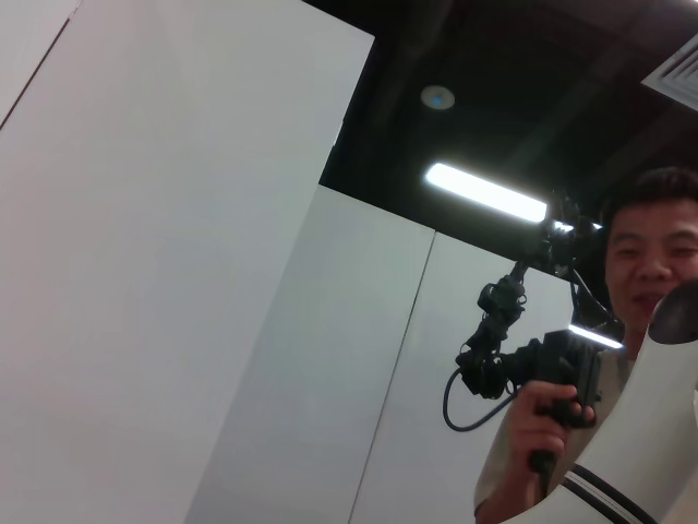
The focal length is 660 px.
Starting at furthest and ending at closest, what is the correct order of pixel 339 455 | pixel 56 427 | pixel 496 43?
pixel 496 43, pixel 339 455, pixel 56 427

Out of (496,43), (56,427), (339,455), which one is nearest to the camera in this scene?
(56,427)

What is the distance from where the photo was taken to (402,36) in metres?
3.070

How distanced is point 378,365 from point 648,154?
276.4cm

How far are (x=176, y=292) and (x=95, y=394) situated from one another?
14.9 cm

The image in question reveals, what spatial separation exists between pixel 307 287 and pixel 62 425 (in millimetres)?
809

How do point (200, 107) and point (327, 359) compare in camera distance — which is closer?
point (200, 107)

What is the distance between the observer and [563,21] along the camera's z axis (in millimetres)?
2982

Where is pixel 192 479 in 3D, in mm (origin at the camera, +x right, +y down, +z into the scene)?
(-170, 245, 763)

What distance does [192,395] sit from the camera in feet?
2.581

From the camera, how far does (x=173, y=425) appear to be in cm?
77.1

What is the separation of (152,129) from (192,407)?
363mm

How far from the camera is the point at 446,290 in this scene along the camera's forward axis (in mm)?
1572

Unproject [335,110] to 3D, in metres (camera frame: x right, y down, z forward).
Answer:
(-0.009, -0.223, 0.957)

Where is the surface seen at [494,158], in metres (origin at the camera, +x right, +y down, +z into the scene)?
(0.984, -0.688, 4.292)

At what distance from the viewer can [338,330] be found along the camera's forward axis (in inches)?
58.49

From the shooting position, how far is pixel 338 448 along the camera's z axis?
141.2 cm

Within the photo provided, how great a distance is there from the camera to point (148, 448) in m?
0.756

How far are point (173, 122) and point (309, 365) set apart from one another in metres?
0.711

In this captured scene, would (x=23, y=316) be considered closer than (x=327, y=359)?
Yes

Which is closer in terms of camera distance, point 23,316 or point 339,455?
point 23,316

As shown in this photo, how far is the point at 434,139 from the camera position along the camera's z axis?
14.435 ft

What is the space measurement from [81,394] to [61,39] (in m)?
0.460
